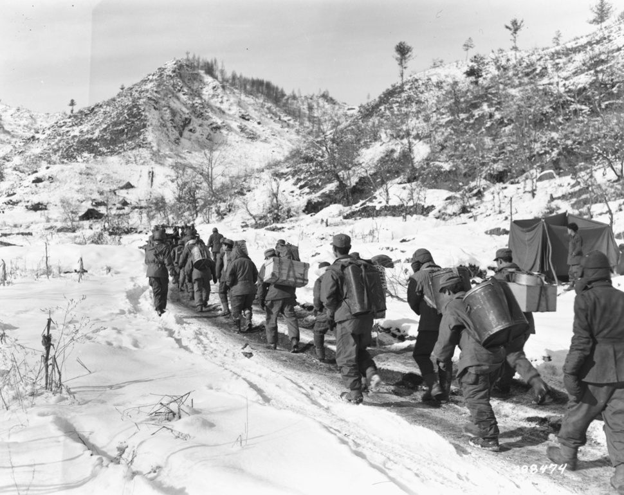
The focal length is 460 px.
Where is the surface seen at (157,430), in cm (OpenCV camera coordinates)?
(-123, 145, 367)

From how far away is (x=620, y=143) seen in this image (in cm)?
2414

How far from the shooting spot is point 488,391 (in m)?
4.31

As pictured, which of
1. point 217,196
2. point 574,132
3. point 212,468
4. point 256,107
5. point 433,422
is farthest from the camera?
point 256,107

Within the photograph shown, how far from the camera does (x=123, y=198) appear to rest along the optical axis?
45219 mm

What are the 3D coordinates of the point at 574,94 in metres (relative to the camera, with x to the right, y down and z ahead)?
(20.92, -12.24, 36.91)

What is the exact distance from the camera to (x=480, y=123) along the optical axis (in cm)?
4003

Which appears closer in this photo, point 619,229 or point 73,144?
point 619,229

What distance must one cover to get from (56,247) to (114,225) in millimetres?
17120

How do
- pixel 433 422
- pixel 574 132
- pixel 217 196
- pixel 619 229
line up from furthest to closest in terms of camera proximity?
pixel 217 196, pixel 574 132, pixel 619 229, pixel 433 422

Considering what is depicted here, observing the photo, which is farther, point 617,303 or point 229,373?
point 229,373

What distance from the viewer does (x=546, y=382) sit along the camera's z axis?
5816mm

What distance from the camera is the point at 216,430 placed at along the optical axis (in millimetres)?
3852

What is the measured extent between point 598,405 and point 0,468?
4.28 m

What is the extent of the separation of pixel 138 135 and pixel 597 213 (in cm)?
5371

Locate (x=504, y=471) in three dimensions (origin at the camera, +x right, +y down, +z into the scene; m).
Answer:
(1.51, 1.76, 3.63)

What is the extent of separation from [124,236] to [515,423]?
29.1 metres

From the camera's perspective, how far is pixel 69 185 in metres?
44.5

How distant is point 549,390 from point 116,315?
7834mm

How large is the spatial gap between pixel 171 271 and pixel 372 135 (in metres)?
35.6

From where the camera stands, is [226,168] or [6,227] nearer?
[6,227]

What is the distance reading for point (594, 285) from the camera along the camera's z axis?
3.63 m

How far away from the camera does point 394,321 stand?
9.32 meters
